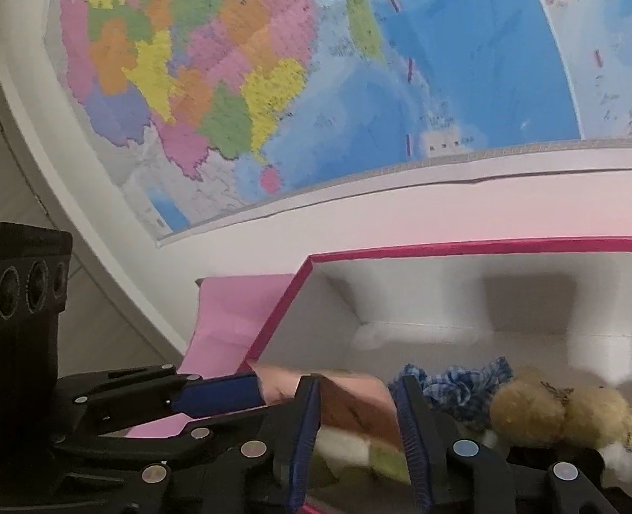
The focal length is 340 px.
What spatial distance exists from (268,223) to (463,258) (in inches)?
9.60

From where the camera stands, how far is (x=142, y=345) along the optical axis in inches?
51.79

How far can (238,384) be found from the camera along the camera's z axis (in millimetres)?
152

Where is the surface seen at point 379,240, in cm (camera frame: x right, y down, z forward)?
(5.7, -1.5, 30.2)

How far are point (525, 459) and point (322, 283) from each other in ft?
0.70

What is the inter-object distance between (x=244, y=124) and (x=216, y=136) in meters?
0.05

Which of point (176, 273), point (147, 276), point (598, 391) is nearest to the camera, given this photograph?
point (598, 391)

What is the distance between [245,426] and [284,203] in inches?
10.28

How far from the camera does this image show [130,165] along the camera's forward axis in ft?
1.72

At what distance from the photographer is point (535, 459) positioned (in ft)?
0.42

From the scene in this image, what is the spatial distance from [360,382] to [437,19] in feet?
0.63

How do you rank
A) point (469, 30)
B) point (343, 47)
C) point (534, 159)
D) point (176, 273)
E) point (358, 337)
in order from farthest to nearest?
point (176, 273), point (358, 337), point (343, 47), point (534, 159), point (469, 30)

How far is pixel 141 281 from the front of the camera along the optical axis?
1155 mm

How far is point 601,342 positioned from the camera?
6.60 inches

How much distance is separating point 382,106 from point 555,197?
12.8cm

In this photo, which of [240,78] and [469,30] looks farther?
[240,78]

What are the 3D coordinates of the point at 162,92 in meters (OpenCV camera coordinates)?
(-0.185, -0.198, 0.336)

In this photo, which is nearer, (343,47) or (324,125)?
(343,47)

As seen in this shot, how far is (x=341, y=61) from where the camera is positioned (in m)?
0.20

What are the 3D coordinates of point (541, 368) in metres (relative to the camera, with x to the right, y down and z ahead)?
(0.159, 0.076, 0.188)

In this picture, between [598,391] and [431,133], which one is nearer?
[598,391]

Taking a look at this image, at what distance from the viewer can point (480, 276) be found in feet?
0.66

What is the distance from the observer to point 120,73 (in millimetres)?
360
